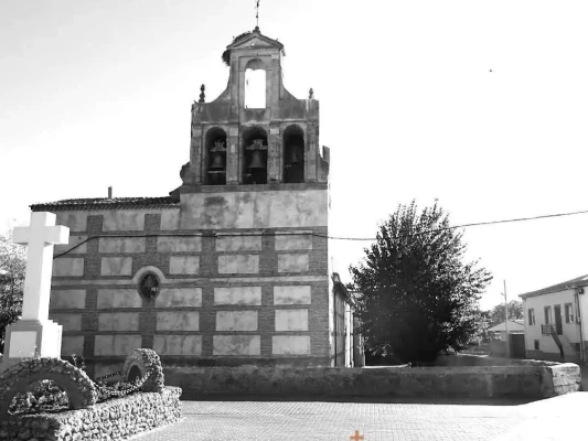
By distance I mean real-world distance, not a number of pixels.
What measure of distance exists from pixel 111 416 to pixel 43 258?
4871 millimetres

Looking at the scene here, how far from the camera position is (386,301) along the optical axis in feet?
77.9

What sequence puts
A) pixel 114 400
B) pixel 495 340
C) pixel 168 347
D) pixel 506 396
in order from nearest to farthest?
pixel 114 400 → pixel 506 396 → pixel 168 347 → pixel 495 340

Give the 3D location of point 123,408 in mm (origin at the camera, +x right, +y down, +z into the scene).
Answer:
(-3118, 3434, 10502)

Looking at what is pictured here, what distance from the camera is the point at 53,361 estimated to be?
9627 millimetres

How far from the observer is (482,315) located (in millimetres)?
24825

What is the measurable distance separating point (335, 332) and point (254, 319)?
5.33m

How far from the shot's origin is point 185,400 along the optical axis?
16325 millimetres

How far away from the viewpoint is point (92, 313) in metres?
22.8

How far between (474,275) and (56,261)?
17387 mm

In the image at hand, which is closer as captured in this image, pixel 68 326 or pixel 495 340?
pixel 68 326

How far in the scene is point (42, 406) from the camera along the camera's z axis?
10.5 meters

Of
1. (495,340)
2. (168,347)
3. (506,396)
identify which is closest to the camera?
(506,396)

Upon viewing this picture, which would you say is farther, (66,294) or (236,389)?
(66,294)

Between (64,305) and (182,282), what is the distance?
482 centimetres

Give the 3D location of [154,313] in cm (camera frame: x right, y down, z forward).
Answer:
(-545, 366, 2252)

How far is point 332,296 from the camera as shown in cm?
2442

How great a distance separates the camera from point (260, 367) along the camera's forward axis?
18097 millimetres

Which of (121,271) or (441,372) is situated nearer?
(441,372)

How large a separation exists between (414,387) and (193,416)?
716 cm

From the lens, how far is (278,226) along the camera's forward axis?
2265cm

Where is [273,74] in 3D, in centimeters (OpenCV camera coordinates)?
(-87, -609, 2373)

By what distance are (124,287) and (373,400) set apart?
11.5 metres
